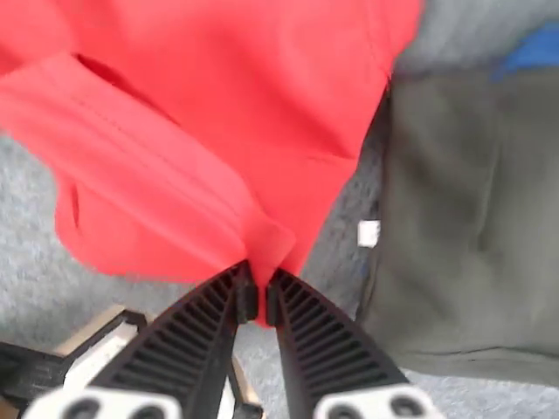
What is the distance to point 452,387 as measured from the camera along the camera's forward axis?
274 mm

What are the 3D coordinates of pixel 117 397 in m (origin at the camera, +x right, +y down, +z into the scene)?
(-0.029, 0.035, 0.072)

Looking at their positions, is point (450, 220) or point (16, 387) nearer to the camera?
point (450, 220)

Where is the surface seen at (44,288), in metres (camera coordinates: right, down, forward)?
(-0.144, 0.051, 0.246)

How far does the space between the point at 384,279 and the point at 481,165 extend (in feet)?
0.231

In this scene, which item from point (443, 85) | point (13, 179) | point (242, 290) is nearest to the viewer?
point (242, 290)

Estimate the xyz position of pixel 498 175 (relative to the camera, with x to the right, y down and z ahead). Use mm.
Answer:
(100, -14, 180)

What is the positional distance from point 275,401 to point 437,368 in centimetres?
11.3

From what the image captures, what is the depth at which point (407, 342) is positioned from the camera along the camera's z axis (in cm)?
21.7

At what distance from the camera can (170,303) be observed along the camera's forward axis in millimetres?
252

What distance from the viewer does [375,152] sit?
22.0 cm

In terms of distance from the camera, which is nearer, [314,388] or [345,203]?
[314,388]

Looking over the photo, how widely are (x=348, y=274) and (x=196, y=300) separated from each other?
15.3cm

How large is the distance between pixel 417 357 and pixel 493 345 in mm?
42

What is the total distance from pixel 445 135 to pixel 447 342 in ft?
0.377

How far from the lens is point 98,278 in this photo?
0.244 m

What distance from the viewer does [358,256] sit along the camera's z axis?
0.242 meters

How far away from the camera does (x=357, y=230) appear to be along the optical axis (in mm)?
236

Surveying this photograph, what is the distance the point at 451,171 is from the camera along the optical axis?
176 millimetres

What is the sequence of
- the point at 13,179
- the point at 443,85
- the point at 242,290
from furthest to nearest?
the point at 13,179
the point at 443,85
the point at 242,290

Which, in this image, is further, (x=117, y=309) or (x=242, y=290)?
(x=117, y=309)

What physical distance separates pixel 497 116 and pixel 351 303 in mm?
138

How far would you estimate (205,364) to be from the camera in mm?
88
